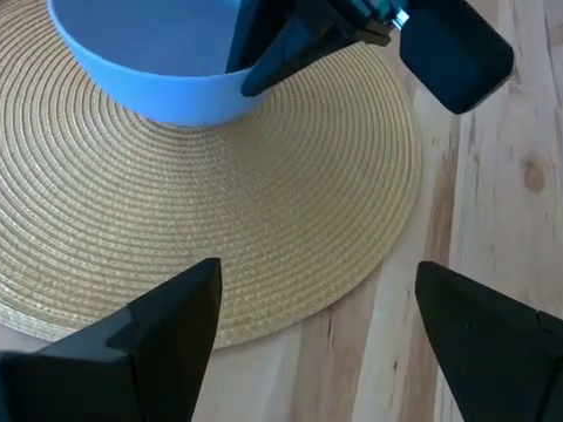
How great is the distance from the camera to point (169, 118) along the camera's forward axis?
0.233 meters

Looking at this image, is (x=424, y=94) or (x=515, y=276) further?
(x=424, y=94)

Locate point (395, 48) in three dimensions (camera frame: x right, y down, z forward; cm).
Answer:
(11.2, -15.8, 36.7)

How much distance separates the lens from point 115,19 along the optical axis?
0.270 metres

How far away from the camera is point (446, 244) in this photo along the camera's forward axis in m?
0.264

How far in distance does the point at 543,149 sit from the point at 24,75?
0.428 m

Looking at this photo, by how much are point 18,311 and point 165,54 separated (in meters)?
0.196

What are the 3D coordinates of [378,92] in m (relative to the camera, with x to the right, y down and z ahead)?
(0.085, -0.104, 0.329)

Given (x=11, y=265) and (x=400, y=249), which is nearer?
(x=11, y=265)

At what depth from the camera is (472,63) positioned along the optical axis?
0.147 metres

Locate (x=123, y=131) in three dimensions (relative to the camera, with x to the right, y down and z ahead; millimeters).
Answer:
(-112, -56, 274)

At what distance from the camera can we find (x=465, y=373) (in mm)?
82

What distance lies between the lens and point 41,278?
0.214 metres

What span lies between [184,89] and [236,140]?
0.263 ft

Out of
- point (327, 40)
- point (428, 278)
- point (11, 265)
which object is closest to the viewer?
point (428, 278)

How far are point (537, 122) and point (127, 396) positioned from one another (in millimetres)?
403

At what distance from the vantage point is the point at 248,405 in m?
0.197

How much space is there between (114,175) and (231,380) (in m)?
0.152

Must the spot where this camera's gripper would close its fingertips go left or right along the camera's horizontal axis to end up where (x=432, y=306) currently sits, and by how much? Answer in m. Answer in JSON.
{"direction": "right", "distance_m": 0.025}

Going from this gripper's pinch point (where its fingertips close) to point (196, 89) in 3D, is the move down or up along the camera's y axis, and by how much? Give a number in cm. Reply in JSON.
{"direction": "up", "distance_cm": 8.6}

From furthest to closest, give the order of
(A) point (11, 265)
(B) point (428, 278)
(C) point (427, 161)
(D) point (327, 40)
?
1. (C) point (427, 161)
2. (A) point (11, 265)
3. (D) point (327, 40)
4. (B) point (428, 278)

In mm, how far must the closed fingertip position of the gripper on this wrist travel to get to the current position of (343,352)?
126

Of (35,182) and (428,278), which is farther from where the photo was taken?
(35,182)

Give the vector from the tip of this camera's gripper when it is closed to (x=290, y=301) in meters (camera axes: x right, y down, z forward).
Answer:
(-0.008, 0.034, 0.117)

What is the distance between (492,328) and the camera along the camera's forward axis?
2.84 inches

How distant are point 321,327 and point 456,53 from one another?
15.8 centimetres

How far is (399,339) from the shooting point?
22.5cm
